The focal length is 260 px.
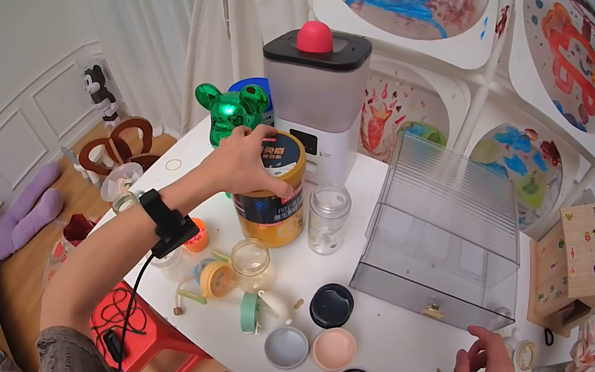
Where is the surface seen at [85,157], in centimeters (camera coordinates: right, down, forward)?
(-104.7, -17.6, 98.3)

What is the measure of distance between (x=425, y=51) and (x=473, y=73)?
0.429 feet

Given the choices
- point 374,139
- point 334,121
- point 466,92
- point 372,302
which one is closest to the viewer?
point 372,302

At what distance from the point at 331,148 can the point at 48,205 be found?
2048mm

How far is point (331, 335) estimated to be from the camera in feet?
1.244

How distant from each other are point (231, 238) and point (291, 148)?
0.258m

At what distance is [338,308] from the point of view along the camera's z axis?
0.421 metres

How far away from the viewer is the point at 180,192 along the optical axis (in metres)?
0.256

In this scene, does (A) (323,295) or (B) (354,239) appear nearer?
(A) (323,295)

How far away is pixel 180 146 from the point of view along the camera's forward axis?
2.340 ft

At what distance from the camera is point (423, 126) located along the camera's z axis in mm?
691

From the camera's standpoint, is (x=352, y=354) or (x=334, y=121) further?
(x=334, y=121)

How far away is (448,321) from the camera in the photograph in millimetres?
369

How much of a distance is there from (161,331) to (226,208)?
1.500 feet

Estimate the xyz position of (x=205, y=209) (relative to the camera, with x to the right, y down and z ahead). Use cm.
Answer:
(-20.2, 5.1, 54.9)

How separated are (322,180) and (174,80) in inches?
52.38

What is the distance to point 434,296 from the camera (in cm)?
37.7

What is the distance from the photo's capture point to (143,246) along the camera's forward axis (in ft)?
0.789

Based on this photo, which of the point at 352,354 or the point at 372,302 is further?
the point at 372,302

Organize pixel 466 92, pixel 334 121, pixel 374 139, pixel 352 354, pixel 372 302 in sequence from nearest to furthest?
pixel 352 354, pixel 372 302, pixel 334 121, pixel 466 92, pixel 374 139

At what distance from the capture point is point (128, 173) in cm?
96.7

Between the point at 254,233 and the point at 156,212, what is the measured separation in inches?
9.28

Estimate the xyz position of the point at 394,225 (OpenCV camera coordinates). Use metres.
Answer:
(0.214, 0.081, 0.538)
